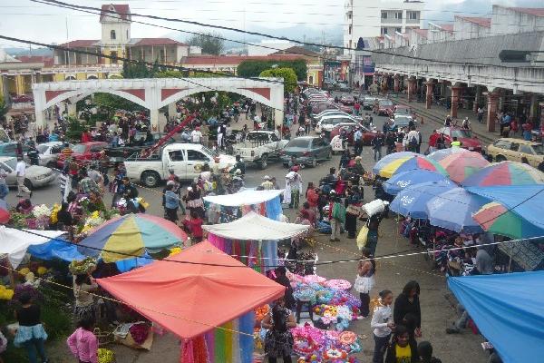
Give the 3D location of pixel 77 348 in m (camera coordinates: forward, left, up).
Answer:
(7.44, 2.66, -2.28)

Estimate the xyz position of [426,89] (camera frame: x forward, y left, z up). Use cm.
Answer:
(4884, -1390, 827)

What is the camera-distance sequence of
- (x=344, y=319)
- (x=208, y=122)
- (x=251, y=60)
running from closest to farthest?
1. (x=344, y=319)
2. (x=208, y=122)
3. (x=251, y=60)

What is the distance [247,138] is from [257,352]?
1665cm

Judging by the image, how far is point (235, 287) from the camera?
7570mm

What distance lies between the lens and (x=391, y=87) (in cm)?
6300

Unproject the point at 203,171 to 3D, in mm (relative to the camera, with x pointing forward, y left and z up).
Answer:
(19281, 2429, 370)

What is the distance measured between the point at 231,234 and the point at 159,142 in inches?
525

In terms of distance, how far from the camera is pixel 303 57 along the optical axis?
72312 millimetres

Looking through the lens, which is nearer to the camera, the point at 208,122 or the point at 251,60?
the point at 208,122

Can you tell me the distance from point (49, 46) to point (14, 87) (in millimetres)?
62177

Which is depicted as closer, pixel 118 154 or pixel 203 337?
pixel 203 337

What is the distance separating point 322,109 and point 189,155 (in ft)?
80.2

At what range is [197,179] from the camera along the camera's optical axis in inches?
739

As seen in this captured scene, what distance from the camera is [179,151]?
20250 mm

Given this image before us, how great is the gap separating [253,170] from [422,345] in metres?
17.2

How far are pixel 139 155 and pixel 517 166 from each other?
46.2 feet

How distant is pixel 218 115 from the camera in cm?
4006

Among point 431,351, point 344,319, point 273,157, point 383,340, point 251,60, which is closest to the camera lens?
point 431,351

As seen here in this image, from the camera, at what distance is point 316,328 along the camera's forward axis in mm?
9438

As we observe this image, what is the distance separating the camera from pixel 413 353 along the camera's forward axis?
282 inches

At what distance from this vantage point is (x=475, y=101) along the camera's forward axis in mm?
41656

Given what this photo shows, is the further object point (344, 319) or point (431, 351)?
point (344, 319)
